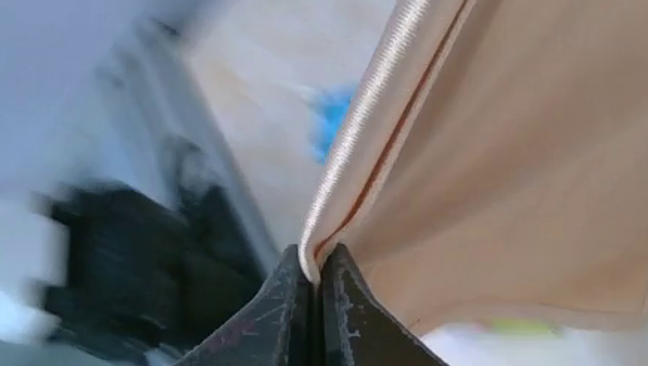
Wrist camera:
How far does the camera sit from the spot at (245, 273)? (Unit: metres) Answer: ~0.419 metres.
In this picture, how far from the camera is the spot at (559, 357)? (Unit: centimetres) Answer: ~30.4 centimetres.
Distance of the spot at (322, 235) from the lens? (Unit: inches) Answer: ~5.1 inches.
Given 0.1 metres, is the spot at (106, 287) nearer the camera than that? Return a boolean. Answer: False
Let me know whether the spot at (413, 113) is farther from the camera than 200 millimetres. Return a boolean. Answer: False
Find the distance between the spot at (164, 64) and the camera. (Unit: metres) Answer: ~0.556 metres.
